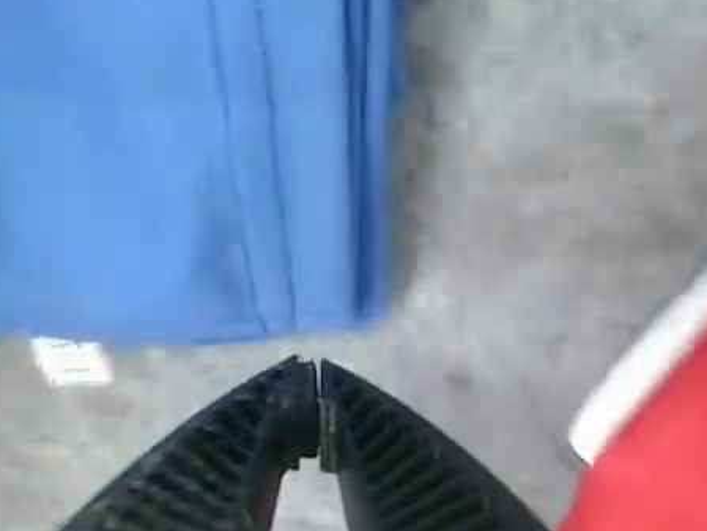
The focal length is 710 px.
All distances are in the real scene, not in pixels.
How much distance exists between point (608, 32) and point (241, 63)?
64 millimetres

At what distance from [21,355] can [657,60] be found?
5.90 inches

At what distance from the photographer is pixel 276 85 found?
0.127m

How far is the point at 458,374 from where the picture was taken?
0.533 ft

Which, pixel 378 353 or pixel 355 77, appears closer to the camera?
pixel 355 77

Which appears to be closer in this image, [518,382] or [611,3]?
[611,3]

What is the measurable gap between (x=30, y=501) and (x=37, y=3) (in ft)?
0.428

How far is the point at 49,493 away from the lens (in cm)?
19.0

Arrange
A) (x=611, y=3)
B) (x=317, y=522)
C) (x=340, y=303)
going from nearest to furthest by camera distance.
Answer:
(x=611, y=3) < (x=340, y=303) < (x=317, y=522)

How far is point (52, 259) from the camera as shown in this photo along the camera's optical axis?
0.496 feet

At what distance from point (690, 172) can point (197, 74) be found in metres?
0.094

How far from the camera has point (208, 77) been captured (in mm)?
129

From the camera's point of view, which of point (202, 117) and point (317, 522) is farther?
point (317, 522)

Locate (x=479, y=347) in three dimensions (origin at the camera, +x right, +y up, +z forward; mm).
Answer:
(28, -18, 159)

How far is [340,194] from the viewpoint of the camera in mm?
135

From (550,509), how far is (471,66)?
0.373ft

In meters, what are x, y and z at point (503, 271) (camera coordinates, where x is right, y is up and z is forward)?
(0.031, -0.001, 0.150)

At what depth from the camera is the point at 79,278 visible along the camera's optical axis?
0.152 meters

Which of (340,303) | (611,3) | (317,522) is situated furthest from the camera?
(317,522)

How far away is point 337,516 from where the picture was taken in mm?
186

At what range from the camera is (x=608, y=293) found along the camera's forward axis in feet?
0.496

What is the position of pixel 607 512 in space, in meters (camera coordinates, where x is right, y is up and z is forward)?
(0.048, -0.047, 0.136)
